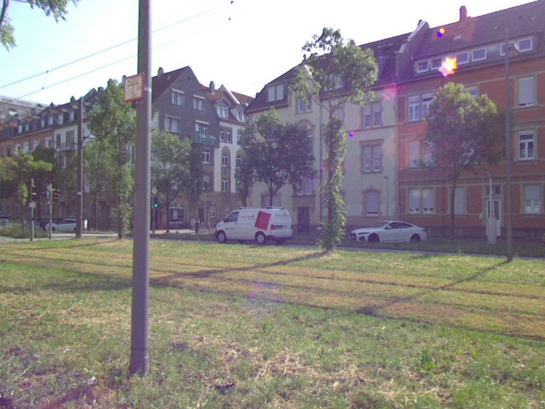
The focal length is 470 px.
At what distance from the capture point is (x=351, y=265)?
12903mm

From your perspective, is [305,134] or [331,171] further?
[305,134]

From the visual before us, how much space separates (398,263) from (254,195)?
34.1 metres

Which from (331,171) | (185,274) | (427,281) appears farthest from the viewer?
(331,171)

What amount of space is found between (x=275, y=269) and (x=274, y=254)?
11.9 feet

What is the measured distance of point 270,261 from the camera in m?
14.5

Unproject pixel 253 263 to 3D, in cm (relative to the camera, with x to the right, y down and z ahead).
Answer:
(-56, 174, 1419)

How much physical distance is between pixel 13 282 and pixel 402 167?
31.1 meters

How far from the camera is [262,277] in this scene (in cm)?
1088

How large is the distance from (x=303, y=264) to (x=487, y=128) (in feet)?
48.9

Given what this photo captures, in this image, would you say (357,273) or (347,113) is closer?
(357,273)

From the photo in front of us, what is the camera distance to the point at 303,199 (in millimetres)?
42162

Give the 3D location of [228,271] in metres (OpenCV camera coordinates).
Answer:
(-1.12, 1.67, 11.99)

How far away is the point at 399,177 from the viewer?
3639 cm

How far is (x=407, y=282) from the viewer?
32.3 ft

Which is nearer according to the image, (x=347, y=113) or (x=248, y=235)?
(x=248, y=235)

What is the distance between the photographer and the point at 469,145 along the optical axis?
27.7 meters

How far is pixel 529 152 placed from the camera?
3090cm

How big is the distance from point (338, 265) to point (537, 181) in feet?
76.9

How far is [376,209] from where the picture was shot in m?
38.0

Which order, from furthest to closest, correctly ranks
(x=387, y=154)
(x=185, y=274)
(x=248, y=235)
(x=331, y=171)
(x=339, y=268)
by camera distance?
(x=387, y=154) > (x=248, y=235) > (x=331, y=171) > (x=339, y=268) > (x=185, y=274)

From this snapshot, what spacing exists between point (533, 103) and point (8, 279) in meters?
32.0

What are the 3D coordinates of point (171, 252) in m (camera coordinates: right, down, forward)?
(-3.94, 1.82, 18.42)
